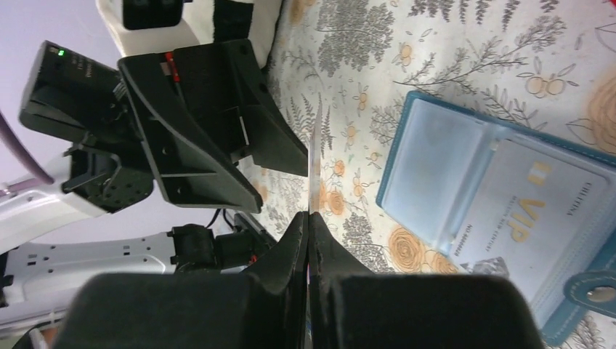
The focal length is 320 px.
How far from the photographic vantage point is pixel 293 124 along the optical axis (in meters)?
0.430

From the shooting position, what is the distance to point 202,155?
195 mm

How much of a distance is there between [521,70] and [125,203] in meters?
0.358

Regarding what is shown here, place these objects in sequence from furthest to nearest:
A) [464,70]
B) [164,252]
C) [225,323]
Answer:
[164,252], [464,70], [225,323]

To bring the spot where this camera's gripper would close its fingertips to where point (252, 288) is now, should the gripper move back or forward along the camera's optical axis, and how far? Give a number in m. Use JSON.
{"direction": "back", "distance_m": 0.116}

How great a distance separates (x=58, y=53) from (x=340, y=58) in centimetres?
24.1

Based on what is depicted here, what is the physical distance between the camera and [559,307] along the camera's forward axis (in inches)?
6.36

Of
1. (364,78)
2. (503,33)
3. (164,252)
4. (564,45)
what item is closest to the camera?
(564,45)

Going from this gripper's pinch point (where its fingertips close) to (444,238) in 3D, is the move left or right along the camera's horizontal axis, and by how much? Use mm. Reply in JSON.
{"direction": "right", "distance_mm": 94}

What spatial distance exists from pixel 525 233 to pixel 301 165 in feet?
0.463

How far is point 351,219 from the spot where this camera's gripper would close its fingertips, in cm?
18.9

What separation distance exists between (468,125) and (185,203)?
0.633 ft

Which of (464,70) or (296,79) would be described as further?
(296,79)

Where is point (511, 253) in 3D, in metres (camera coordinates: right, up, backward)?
(0.115, -0.043, -0.178)

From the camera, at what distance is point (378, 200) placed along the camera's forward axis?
11.17 inches

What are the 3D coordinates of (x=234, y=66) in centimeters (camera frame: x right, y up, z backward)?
(-5.7, 8.3, -23.3)

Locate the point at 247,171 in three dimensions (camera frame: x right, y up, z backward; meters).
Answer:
(-0.123, 0.013, -0.609)

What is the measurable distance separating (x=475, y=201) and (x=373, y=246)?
12.6 centimetres

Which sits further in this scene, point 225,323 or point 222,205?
point 222,205

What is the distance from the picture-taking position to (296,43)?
411mm

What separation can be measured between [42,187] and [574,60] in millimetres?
428

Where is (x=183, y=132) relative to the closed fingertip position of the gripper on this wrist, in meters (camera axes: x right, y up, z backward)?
(-0.076, 0.046, -0.039)

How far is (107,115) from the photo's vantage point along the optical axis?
0.256 metres

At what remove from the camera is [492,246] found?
0.188m

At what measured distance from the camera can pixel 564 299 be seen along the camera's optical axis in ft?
0.521

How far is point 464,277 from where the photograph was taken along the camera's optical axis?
0.033 metres

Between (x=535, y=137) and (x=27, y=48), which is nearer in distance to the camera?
(x=535, y=137)
